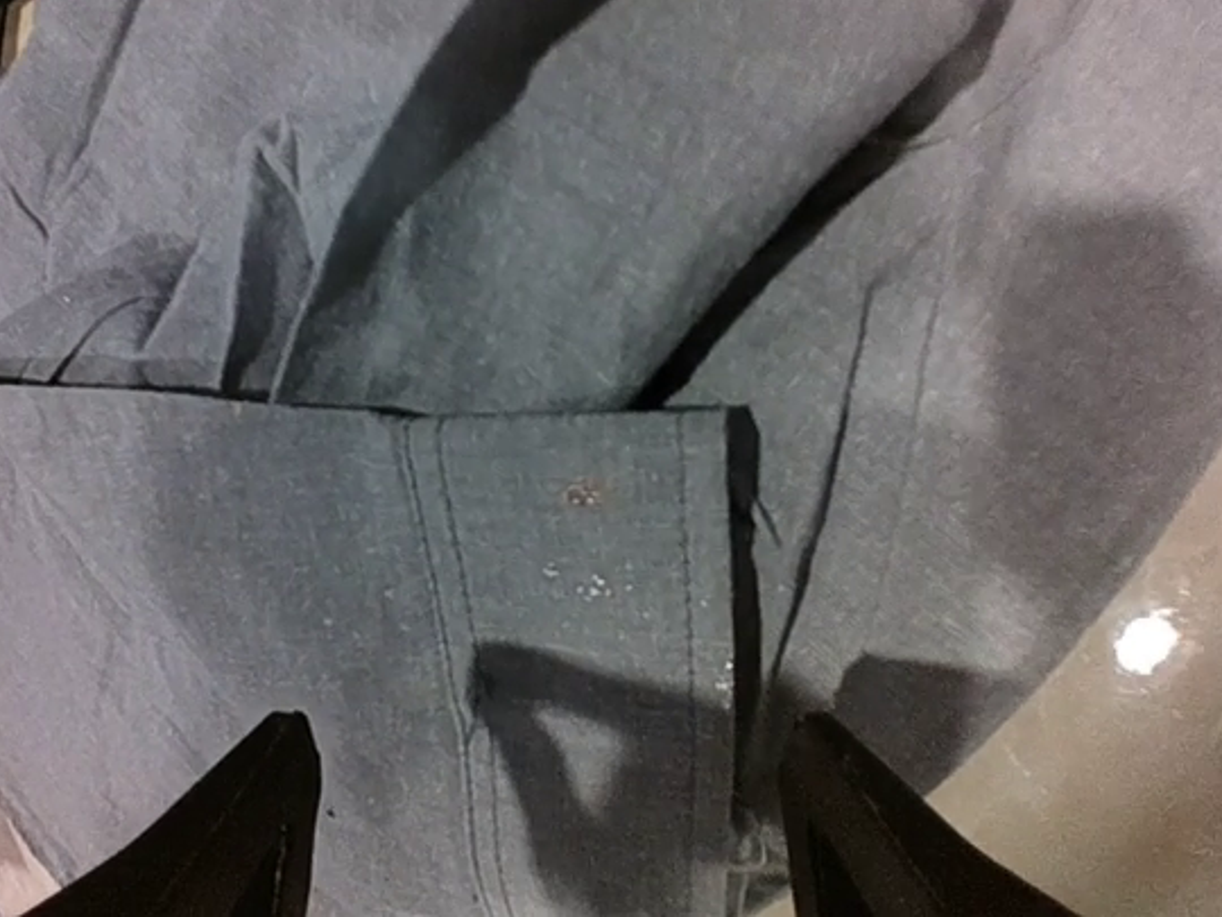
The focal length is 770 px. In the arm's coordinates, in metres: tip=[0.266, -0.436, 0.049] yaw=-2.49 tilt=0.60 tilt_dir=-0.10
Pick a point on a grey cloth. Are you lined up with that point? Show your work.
Grey cloth: at (569, 306)
Where the gripper would land if lowered straight down: (622, 685)
Error right in the picture: about -0.007 m
Error up in the picture: about 0.059 m
Picture right, in the arm's axes = (cos(yaw), sin(yaw)) = (cos(-2.49), sin(-2.49)) = (-0.795, -0.606)
Picture up, in the arm's axes = (-sin(yaw), cos(yaw)) = (0.606, -0.795)
Move = error right * picture right + error up * picture up = -0.007 * (-0.795, -0.606) + 0.059 * (0.606, -0.795) = (0.041, -0.043) m
Goal = tip + move = (0.266, -0.436) + (0.041, -0.043) = (0.307, -0.479) m
Length of the move = sqrt(0.041^2 + (-0.043)^2) = 0.059 m
Lined up (within 0.02 m)? 0.059 >= 0.02, so no
